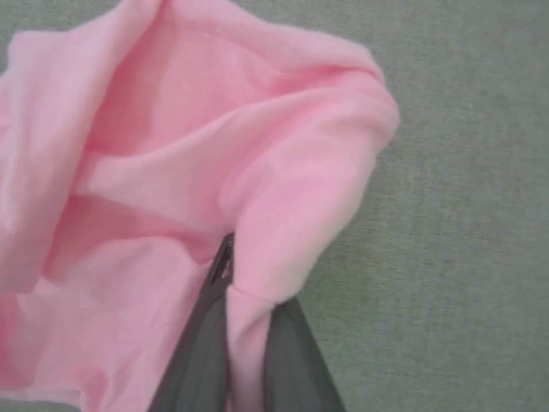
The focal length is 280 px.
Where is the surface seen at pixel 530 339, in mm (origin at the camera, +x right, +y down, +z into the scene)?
(123, 64, 141)

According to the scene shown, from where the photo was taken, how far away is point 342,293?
0.134m

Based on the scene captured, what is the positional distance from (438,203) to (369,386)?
91 millimetres

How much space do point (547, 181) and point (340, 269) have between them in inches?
4.69

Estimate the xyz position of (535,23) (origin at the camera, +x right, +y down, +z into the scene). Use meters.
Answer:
(0.154, -0.107, 0.170)

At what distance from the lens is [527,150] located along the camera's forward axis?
0.154 metres

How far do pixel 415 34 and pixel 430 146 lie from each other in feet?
0.207

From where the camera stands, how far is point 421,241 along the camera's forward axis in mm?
139

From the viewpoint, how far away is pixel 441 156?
0.478 feet

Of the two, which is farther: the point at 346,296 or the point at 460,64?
the point at 460,64

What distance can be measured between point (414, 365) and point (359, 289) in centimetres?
4.2

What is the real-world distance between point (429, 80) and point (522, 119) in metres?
0.055

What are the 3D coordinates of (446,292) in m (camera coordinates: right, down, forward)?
(0.080, 0.040, 0.138)

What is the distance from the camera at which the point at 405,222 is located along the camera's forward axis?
0.457 feet

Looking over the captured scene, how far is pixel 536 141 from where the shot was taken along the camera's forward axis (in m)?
0.155

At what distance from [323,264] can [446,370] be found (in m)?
0.075

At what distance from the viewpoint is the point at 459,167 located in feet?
0.479

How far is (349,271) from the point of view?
0.135 m

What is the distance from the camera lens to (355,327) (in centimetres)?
13.3
